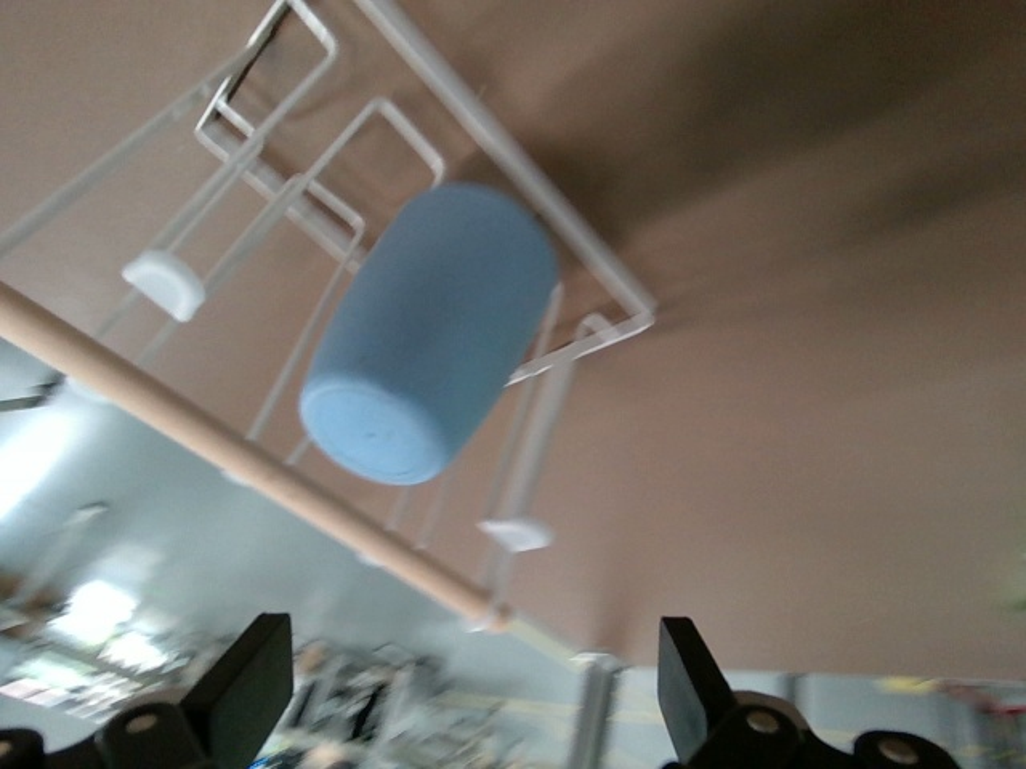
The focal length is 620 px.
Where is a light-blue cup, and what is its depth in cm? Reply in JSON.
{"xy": [433, 327], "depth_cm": 21.7}
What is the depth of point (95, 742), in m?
0.101
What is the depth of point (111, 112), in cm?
33.4
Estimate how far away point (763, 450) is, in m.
0.416
